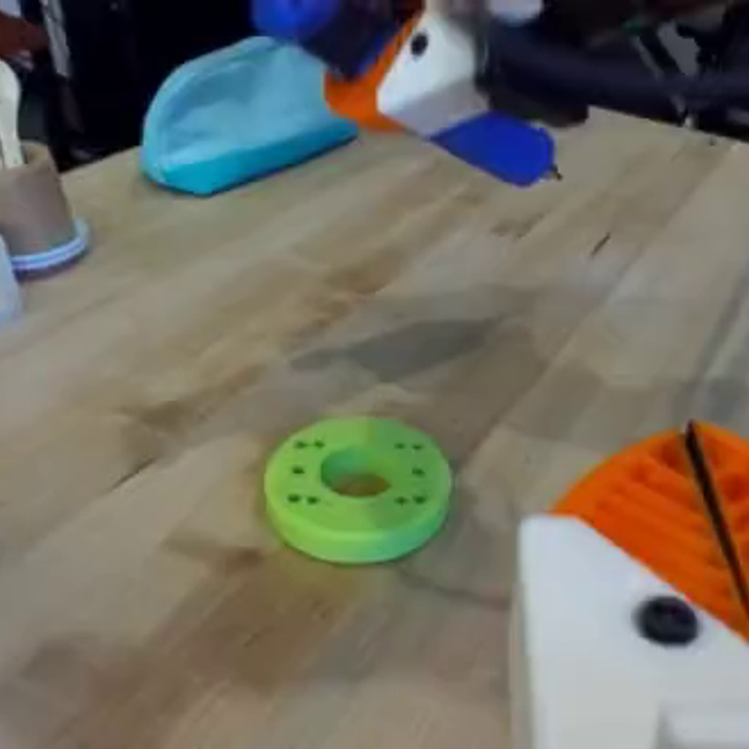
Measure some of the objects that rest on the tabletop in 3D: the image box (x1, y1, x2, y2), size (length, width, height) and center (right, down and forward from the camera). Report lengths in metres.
green plastic ring: [264, 417, 453, 565]; [0.085, 0.080, 0.020]; [-0.008, 0.058, 0.397] m

